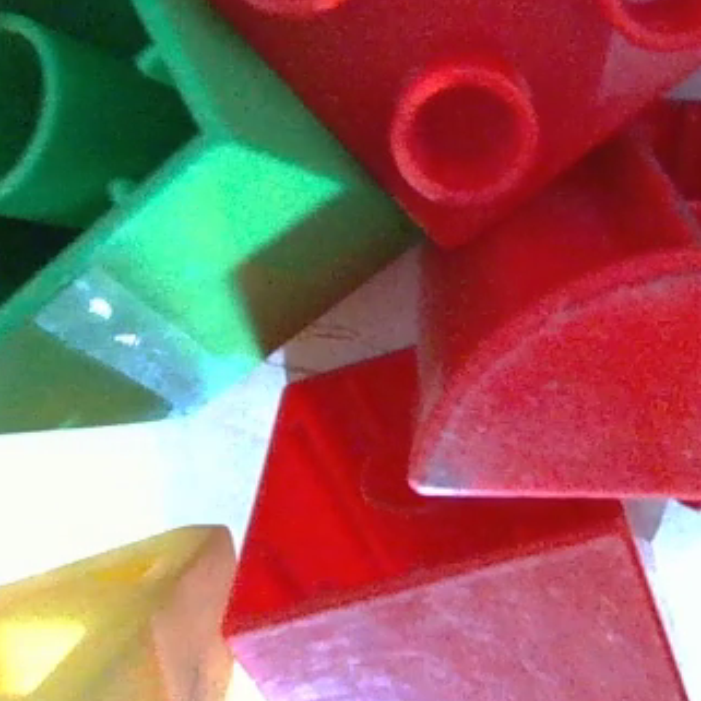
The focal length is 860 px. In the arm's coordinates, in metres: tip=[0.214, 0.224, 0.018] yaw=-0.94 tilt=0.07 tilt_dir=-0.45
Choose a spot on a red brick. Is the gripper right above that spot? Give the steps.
Red brick: at (437, 584)
Going straight down, the gripper lands at: (481, 571)
Offset right in the picture ≈ -0.005 m
Offset up in the picture ≈ 0.021 m
Picture right, in the arm's axes = (cos(yaw), sin(yaw)) = (cos(-0.94), sin(-0.94)) = (0.590, -0.808)
Picture up, in the arm's axes = (-sin(yaw), cos(yaw)) = (0.808, 0.590)
Move = offset right * picture right + offset up * picture up = -0.005 * (0.590, -0.808) + 0.021 * (0.808, 0.590) = (0.014, 0.016) m
New position = tip + move = (0.214, 0.224) + (0.014, 0.016) = (0.228, 0.240) m
Distance to move = sqrt(0.014^2 + 0.016^2) = 0.021 m
Lined up (within 0.02 m)? 0.021 >= 0.02, so no
